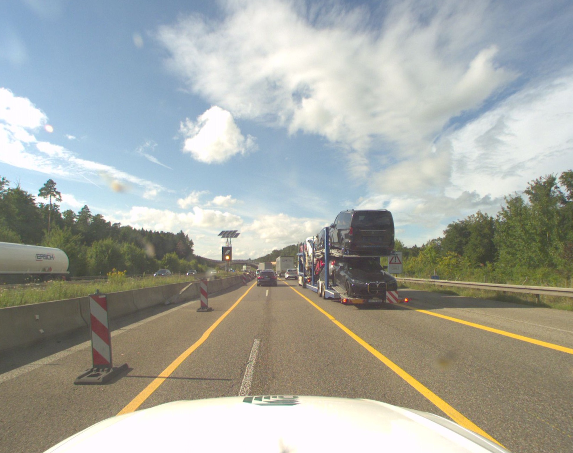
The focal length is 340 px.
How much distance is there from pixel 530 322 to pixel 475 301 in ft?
20.4

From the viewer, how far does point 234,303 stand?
48.2ft

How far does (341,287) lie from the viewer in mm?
15491

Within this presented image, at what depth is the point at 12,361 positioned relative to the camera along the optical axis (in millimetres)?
5298

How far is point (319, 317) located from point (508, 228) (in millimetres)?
31660

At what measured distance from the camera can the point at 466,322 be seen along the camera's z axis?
31.1ft

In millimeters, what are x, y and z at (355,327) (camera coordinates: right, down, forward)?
(1746, 2570, 8596)

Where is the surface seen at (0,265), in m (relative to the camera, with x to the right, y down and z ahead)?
(-17.23, 2.27, 19.27)

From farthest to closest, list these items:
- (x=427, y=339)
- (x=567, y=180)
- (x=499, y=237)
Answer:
(x=567, y=180) → (x=499, y=237) → (x=427, y=339)

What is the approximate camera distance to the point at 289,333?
25.5ft

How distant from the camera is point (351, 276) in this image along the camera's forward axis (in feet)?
42.5

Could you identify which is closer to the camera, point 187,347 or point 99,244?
point 187,347

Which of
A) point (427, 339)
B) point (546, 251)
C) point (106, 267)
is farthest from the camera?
point (106, 267)

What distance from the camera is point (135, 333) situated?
4.82 meters

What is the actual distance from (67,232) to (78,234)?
1.35m

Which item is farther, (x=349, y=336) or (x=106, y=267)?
(x=106, y=267)

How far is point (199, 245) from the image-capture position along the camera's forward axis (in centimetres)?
1245

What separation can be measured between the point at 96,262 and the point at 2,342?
169ft

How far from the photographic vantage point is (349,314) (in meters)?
11.0

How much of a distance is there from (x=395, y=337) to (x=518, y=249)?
32.2 meters

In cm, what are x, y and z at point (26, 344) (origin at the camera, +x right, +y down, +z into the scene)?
(-533, 236, 639)

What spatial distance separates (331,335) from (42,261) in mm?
24008

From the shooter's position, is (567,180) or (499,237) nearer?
(499,237)
